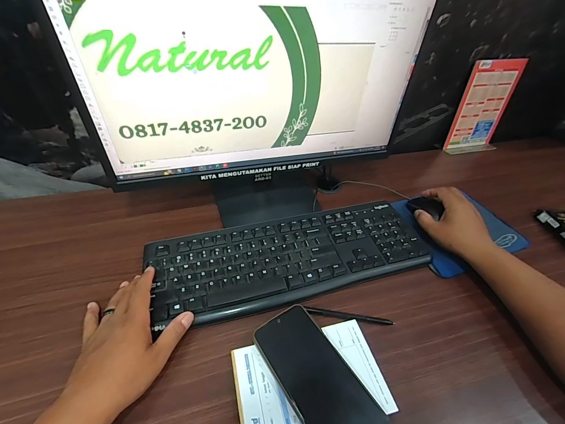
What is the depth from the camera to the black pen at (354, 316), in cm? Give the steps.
Edges: (306, 309), (394, 324)
True size across the line of sight: about 12.2 cm
Size in pixels = sqrt((394 - 306)^2 + (324 - 309)^2) = 89 px
Focal length: about 280 px
Distance = focal length * true size / size in pixels = 280 * 12.2 / 89 = 38.4 cm
